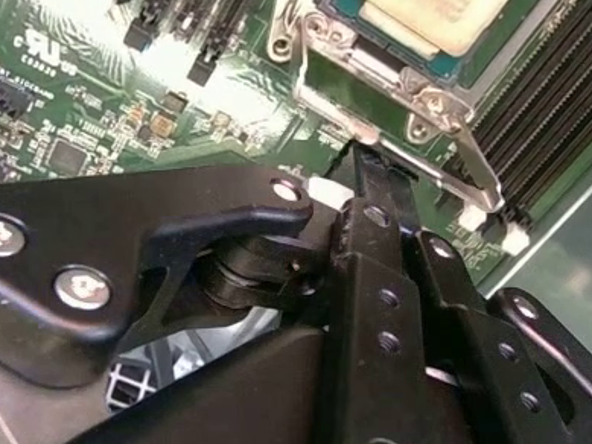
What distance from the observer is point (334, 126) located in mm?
209

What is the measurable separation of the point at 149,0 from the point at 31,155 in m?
0.07

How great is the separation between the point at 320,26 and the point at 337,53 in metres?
0.01

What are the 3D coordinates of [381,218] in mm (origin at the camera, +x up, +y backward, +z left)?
(1, -125, -18)

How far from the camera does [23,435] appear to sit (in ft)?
0.21

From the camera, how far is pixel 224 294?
0.11m

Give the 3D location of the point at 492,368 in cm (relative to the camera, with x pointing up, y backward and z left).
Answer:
(-2.1, -8.7, -2.9)

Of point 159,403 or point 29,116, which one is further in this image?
point 29,116

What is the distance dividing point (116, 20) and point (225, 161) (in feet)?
0.19

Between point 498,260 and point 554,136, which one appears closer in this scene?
point 554,136

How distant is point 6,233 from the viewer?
0.237ft

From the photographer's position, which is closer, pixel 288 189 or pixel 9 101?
pixel 288 189

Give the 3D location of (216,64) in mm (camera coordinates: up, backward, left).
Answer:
(51, -197, 26)

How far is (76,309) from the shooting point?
0.07m

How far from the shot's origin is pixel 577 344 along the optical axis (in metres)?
0.12

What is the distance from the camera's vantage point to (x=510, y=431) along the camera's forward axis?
76 mm

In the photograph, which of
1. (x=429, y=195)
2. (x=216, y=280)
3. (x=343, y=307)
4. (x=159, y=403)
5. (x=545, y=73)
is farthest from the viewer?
(x=429, y=195)

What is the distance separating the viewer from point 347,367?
0.07 meters

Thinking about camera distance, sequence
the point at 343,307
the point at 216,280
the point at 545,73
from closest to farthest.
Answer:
the point at 343,307, the point at 216,280, the point at 545,73

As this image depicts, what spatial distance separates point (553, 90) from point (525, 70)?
0.040ft

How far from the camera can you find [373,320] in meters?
0.09

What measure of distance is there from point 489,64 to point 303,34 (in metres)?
0.06

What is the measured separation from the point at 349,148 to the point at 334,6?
5.1 centimetres
